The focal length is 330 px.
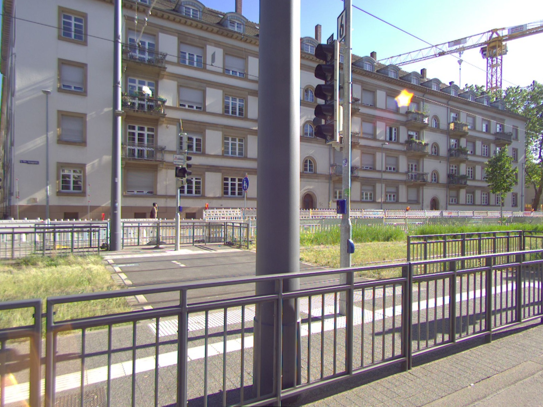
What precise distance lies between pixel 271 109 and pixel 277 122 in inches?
4.0

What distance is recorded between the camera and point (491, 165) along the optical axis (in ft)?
82.6

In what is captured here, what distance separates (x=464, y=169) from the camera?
44532mm

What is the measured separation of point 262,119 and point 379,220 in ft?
60.0

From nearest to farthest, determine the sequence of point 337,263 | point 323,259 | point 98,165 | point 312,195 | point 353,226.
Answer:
point 337,263
point 323,259
point 353,226
point 98,165
point 312,195

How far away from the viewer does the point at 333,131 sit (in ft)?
16.0

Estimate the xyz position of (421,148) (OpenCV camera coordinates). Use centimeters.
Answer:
(1699, -605, 3843)

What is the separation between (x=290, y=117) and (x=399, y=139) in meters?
38.3

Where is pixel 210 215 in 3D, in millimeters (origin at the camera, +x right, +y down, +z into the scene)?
(-3002, 552, 16294)

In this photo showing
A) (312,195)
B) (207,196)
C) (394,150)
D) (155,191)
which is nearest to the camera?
(155,191)

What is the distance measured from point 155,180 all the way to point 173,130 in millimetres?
3840

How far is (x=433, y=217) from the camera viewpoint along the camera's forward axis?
2252cm

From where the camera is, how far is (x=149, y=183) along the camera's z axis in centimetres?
2378

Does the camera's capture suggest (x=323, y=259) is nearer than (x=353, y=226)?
Yes

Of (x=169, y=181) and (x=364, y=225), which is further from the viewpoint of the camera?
(x=169, y=181)

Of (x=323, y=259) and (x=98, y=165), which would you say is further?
(x=98, y=165)

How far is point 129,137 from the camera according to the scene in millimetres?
23579

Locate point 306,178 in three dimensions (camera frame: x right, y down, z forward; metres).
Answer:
(3.26, -2.22, 30.85)

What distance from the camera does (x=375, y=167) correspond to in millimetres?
35478

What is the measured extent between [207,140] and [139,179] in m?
5.84

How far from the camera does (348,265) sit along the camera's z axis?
8.93 metres

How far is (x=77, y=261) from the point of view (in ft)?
29.2

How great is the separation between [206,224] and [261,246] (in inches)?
120
